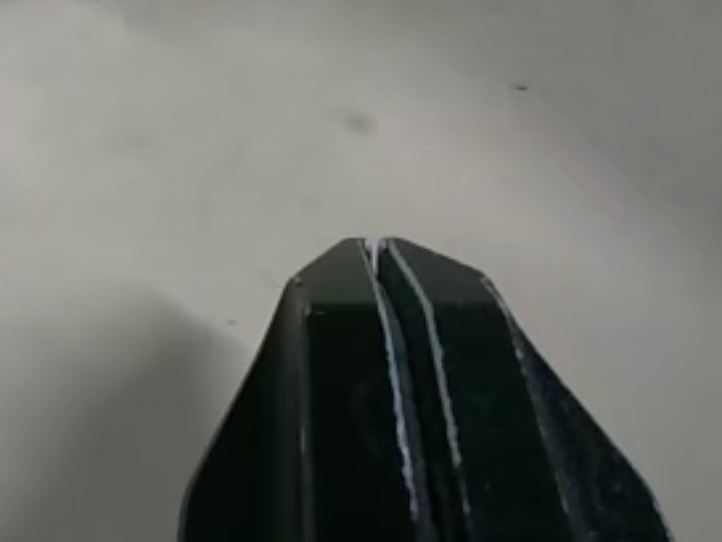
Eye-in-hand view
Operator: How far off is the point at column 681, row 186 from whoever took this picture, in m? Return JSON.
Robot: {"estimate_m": 0.173}
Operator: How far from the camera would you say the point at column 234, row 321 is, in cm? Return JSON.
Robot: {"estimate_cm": 12.4}
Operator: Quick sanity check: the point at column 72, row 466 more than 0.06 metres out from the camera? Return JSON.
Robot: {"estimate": true}
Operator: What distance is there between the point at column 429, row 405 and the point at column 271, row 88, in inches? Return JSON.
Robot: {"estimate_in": 3.4}
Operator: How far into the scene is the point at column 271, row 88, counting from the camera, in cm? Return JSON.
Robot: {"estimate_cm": 14.6}
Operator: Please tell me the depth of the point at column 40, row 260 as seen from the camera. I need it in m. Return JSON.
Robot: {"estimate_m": 0.119}
